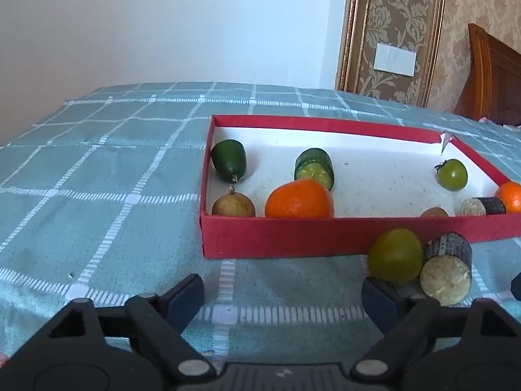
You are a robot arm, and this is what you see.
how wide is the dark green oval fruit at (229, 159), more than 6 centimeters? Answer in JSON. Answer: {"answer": false}
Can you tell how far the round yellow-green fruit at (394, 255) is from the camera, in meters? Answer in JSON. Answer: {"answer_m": 0.167}
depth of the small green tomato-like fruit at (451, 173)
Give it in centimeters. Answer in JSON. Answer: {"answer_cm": 28.7}
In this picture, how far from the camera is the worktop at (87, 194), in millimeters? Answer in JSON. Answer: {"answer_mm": 227}
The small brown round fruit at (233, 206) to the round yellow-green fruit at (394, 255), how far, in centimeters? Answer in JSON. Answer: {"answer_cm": 10.3}
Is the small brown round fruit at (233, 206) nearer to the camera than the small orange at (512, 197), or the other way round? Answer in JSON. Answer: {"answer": "small brown round fruit"}
